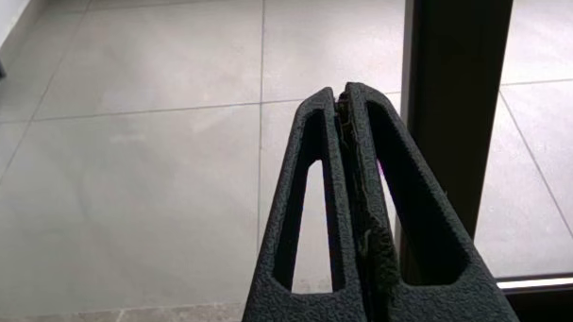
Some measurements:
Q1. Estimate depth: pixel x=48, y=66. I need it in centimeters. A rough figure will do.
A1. Estimated at 177 cm.

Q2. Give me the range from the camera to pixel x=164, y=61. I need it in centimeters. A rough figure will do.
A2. The depth is 175 cm.

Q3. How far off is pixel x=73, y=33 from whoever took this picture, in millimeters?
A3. I'd estimate 1897 mm.

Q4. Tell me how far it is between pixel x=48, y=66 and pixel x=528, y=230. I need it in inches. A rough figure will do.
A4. Close to 54 in.

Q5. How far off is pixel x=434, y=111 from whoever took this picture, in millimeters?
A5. 678 mm.

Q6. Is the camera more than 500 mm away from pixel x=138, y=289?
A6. yes

